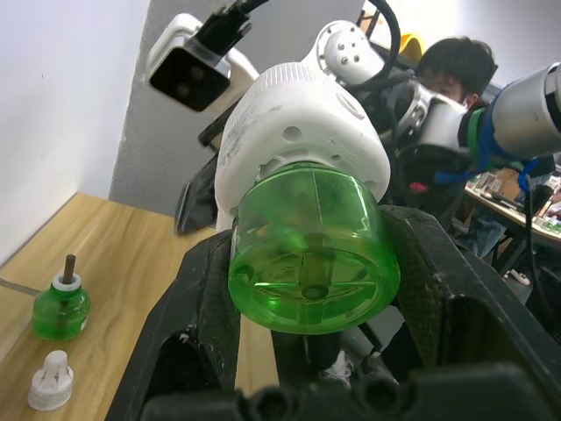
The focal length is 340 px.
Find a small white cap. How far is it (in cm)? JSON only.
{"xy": [51, 386], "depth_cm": 25.8}
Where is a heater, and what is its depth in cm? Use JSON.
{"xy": [299, 124], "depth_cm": 9.9}
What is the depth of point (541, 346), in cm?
6.2
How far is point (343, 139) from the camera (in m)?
0.102
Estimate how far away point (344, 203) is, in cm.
8.5
